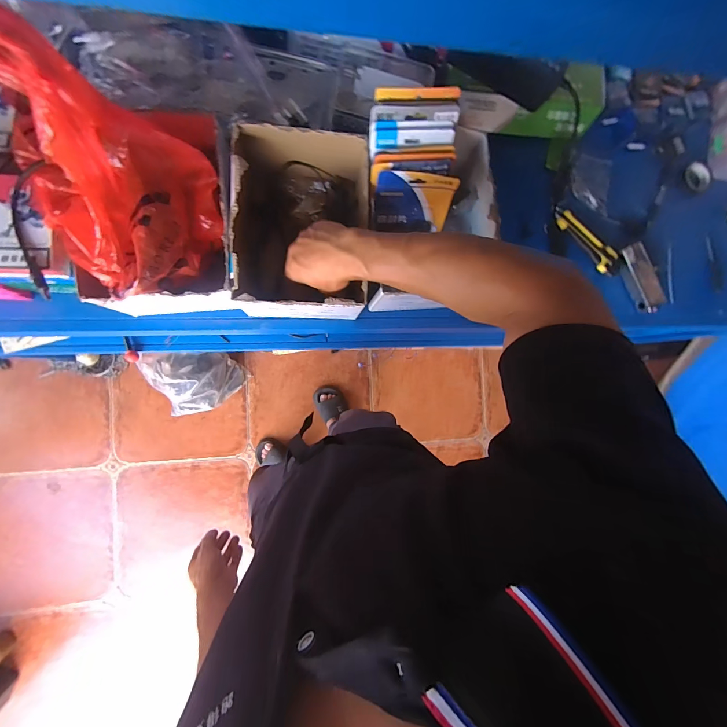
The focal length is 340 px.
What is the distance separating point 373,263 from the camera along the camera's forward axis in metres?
0.353

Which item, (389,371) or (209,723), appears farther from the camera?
(389,371)

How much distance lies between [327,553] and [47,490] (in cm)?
146.9

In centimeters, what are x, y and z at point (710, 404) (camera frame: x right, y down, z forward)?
(123.2, 14.7, 119.5)

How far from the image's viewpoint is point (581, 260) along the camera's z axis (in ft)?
1.901

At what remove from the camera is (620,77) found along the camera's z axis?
558 millimetres

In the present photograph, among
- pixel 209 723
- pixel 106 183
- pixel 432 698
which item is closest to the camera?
pixel 432 698

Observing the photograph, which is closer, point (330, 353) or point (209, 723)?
point (209, 723)

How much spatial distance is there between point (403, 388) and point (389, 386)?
5.7 centimetres

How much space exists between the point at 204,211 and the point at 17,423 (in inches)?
53.76

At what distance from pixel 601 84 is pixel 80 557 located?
1906 mm

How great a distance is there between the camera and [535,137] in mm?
585

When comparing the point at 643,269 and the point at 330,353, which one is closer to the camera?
the point at 643,269

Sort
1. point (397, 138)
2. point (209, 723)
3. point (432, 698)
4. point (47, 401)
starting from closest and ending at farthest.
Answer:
point (432, 698) < point (209, 723) < point (397, 138) < point (47, 401)

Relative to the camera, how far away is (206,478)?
50.26 inches

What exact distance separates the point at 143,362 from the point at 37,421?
568 mm

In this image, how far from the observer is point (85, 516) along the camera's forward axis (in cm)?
120.8

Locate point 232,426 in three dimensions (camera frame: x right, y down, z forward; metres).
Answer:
(-0.513, 0.246, 1.317)

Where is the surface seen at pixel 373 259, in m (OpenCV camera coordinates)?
(0.010, -0.109, 0.352)

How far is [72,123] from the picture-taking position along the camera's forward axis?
312mm

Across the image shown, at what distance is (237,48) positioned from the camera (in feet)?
1.432

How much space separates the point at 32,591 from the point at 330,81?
1.764m

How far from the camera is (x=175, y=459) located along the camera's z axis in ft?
4.152
